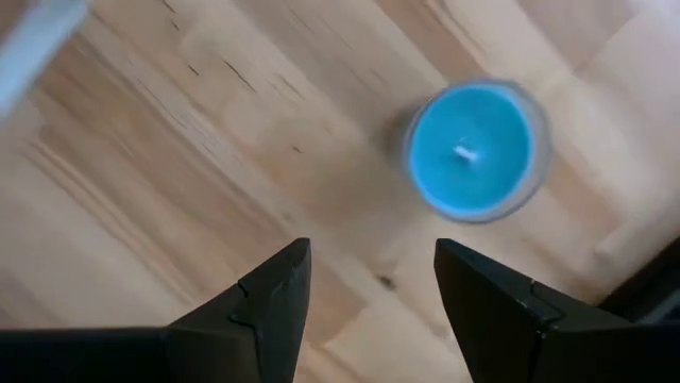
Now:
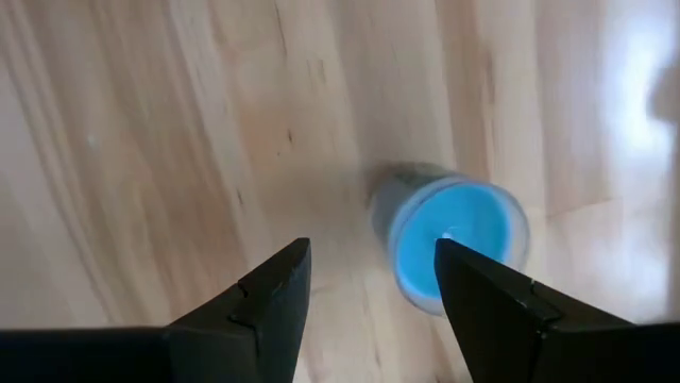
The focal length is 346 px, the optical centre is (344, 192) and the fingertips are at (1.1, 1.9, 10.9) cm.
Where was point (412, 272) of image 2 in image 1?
[444, 195]
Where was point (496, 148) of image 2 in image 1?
[478, 45]
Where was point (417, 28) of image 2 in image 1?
out of view
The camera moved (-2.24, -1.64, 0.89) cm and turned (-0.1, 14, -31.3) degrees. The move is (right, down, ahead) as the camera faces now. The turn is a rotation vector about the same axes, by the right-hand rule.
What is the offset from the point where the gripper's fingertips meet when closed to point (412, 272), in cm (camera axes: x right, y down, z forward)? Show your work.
Same point in image 1: (444, 195)
Lens distortion: small
With the camera's turn undone = (444, 195) rotated by (0.1, -14, 31.3) degrees = (346, 222)
Shift in x = 346 − 412 = -66 px
Pixels from centre = 346 − 344 = 2 px
Depth = (focal length × move right − pixels from centre × move ahead) ÷ shift = (346 × (-2.24) − 2 × 0.89) ÷ (-66) = (-775.04 − 1.78) ÷ (-66) = -776.82 ÷ (-66) = 11.8 cm
Right of the camera = (x − centre x) × depth ÷ focal length = (412 − 344) × 11.8 ÷ 346 = 2.3 cm
Down from the camera = (y − centre y) × depth ÷ focal length = (272 − 192) × 11.8 ÷ 346 = 2.7 cm
From the fingertips = (right, down, depth) − fingertips = (2.3, 2.7, 11.8) − (1.1, 1.9, 10.9) = (1.2, 0.8, 0.9) cm
Is that point where the fingertips would close? maybe
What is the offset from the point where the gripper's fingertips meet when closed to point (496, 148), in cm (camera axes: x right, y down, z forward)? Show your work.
Same point in image 1: (478, 45)
Lens distortion: small
With the camera's turn undone = (478, 45) rotated by (0.1, -14, 31.3) degrees = (442, 119)
Shift in x = 442 − 496 = -54 px
Pixels from centre = 442 − 344 = 98 px
Depth = (focal length × move right − pixels from centre × move ahead) ÷ shift = (346 × (-2.24) − 98 × 0.89) ÷ (-54) = (-775.04 − 87.22) ÷ (-54) = -862.26 ÷ (-54) = 16.0 cm
Right of the camera = (x − centre x) × depth ÷ focal length = (496 − 344) × 16.0 ÷ 346 = 7.0 cm
Down from the camera = (y − centre y) × depth ÷ focal length = (148 − 192) × 16.0 ÷ 346 = -2.0 cm
From the fingertips = (right, down, depth) − fingertips = (7.0, -2.0, 16.0) − (1.1, 1.9, 10.9) = (5.9, -3.9, 5.1) cm
Is that point where the fingertips would close? no
